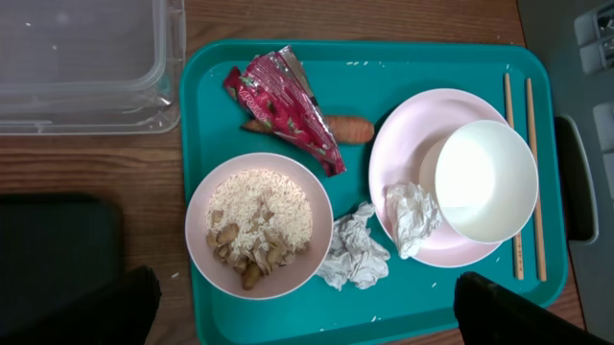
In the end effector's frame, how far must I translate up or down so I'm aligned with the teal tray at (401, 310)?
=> 20.1 cm down.
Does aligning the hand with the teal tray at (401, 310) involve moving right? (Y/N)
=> Y.
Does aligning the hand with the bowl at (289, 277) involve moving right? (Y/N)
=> N.
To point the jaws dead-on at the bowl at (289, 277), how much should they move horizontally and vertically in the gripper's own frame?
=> 1.6 cm left, 12.8 cm down.
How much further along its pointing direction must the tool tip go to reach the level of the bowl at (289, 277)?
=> 13.2 cm.
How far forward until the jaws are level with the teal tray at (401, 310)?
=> 16.0 cm.
